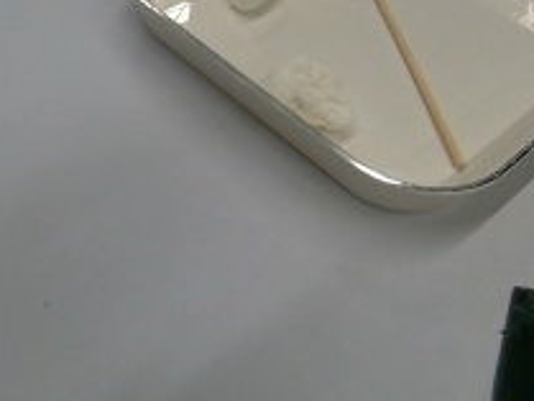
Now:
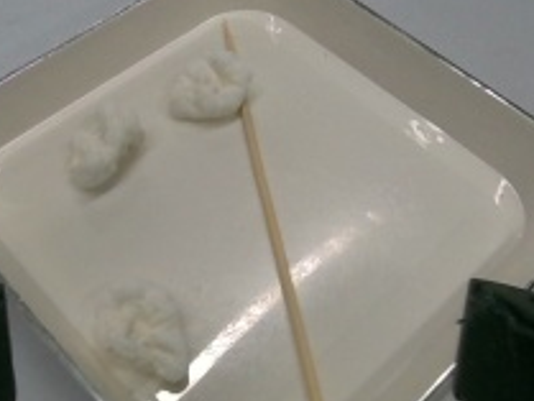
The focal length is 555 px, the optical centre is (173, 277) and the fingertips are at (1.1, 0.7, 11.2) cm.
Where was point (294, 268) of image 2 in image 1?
[423, 68]
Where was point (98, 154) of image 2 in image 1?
out of view
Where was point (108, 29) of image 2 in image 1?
out of view
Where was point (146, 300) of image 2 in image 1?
[315, 70]
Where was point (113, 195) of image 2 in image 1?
[267, 18]
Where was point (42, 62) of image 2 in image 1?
out of view
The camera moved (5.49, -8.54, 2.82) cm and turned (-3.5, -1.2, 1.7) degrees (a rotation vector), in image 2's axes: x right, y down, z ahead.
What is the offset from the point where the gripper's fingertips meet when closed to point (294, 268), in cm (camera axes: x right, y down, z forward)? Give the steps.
In image 1: (423, 68)
Lens distortion: small
With the camera's turn undone = (423, 68) rotated by (3.5, 1.2, -1.7) degrees = (437, 18)
Disparity in y = 18 - 268 = -250 px
Pixels from centre = 18 - 277 = -259 px
Depth = (focal length × move down - pixels from centre × move ahead) / disparity = (555 × (-8.54) - (-259) × 2.82) / (-250) = (-4739.7 - (-730.38)) / (-250) = -4009.32 / (-250) = 16.0 cm
Right of the camera = (x - centre x) × depth / focal length = (294 - 173) × 16.0 / 555 = 3.5 cm
Down from the camera = (y - centre y) × depth / focal length = (268 - 277) × 16.0 / 555 = -0.3 cm
Offset = (right, down, depth) - fingertips = (3.5, -0.3, 16.0) - (1.1, 0.7, 11.2) = (2.4, -1.0, 4.8) cm
Is that point where the fingertips would close? no
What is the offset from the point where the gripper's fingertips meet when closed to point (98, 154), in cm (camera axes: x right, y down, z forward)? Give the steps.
In image 1: out of view, so can't triangulate
Estimated depth ≈ 16.5 cm
Right of the camera = (x - centre x) × depth / focal length = (98 - 173) × 16.5 / 555 = -2.2 cm
Down from the camera = (y - centre y) × depth / focal length = (154 - 277) × 16.5 / 555 = -3.7 cm
Offset = (right, down, depth) - fingertips = (-2.2, -3.7, 16.5) - (1.1, 0.7, 11.2) = (-3.3, -4.4, 5.3) cm
Is that point where the fingertips would close? no
